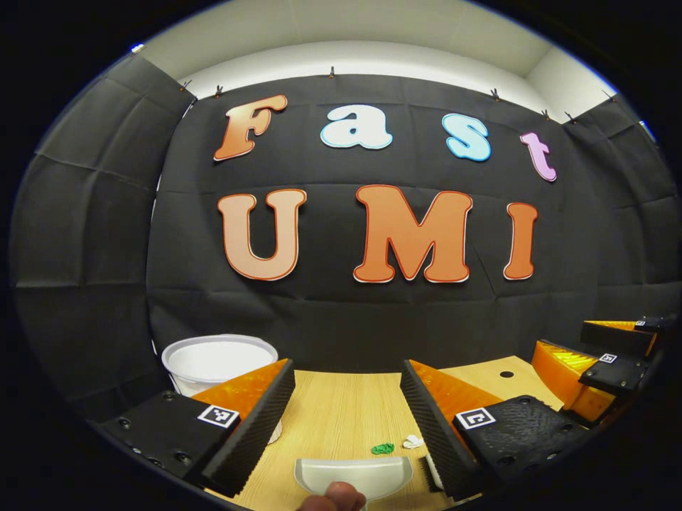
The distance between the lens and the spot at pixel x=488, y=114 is 25.5 in.
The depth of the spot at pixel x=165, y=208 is 26.1 in.
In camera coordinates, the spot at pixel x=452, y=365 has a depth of 25.1 in.
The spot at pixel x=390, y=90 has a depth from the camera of 27.0 in.
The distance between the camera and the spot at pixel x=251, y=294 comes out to 25.7 in.
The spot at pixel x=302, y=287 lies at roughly 25.5 in from the camera.
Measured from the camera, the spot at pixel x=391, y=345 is 25.3 in away.
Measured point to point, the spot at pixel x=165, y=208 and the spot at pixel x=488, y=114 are 55.1 in apart.
